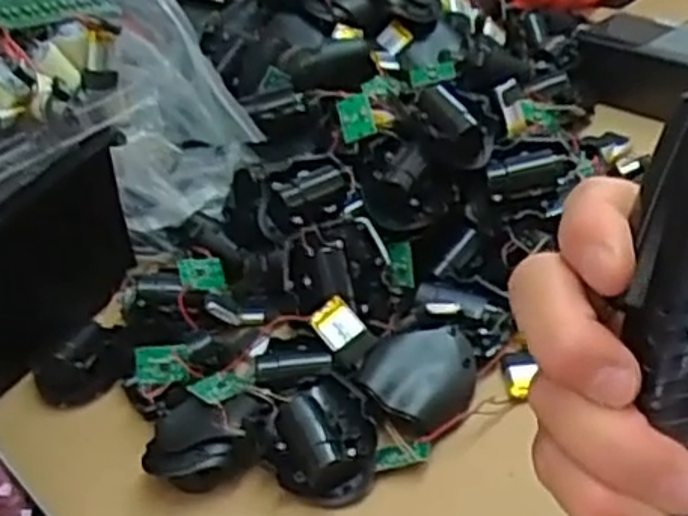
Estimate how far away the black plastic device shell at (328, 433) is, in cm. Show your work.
Edges: (325, 376), (326, 507)
True size ≈ 6.0 cm
Apparent size = √((326 - 325)² + (507 - 376)²) = 131 px
Focal length ≈ 920 px
Distance from the camera = focal length · true size / apparent size = 920 · 6.0 / 131 = 42.1 cm
